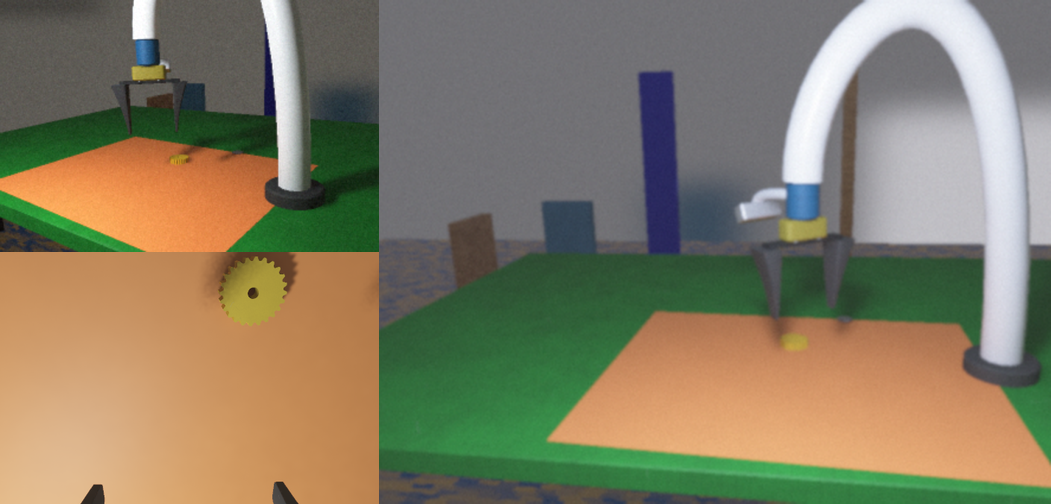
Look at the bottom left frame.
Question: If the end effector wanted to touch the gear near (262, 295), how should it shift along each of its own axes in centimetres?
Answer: right by 4.5cm, then up by 8.3cm, then forward by 7.2cm

